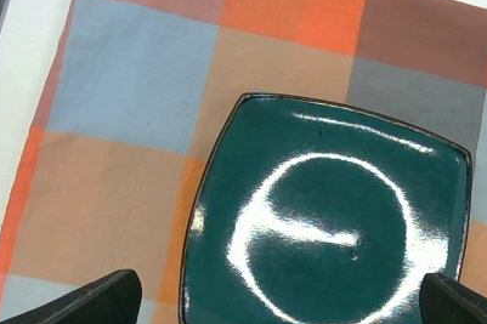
Quick one: lateral offset from the jaws to the checked placemat located at (145, 86), in centimetres? A rough figure will do. Answer in JSON. Use signs: + is right. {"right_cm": -11}
how far forward must the claw go to be level with the checked placemat located at (145, 86)
(in centimetres) A rough figure will do. Answer in JSON. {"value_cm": 21}
